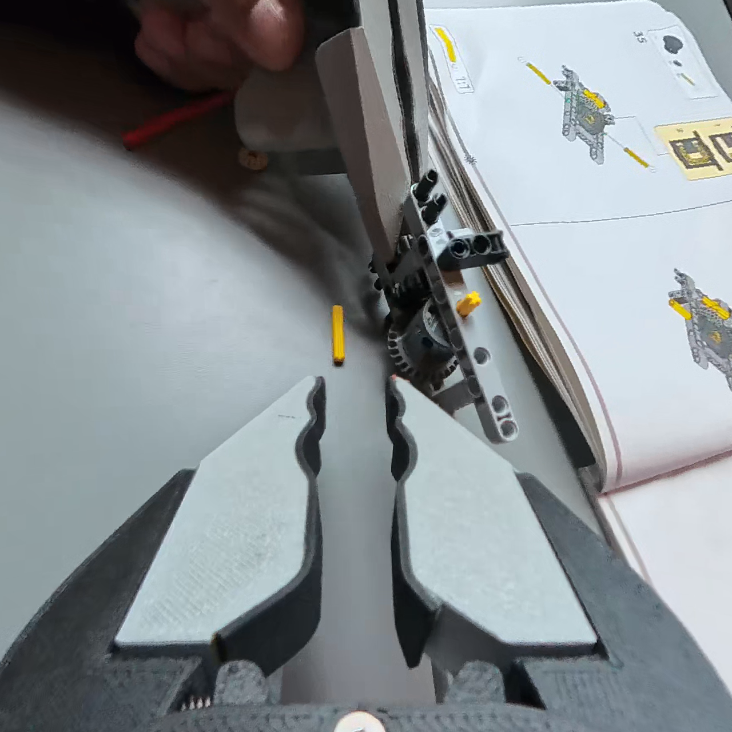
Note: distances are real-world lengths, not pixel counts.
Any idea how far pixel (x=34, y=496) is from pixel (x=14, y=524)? 0.4 inches
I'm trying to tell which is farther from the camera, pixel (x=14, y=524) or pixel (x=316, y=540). pixel (x=14, y=524)
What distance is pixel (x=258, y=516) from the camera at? 3.2 inches
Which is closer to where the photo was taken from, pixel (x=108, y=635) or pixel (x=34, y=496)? pixel (x=108, y=635)
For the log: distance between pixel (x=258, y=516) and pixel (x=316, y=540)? 0.5 inches
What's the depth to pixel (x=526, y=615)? 2.5 inches
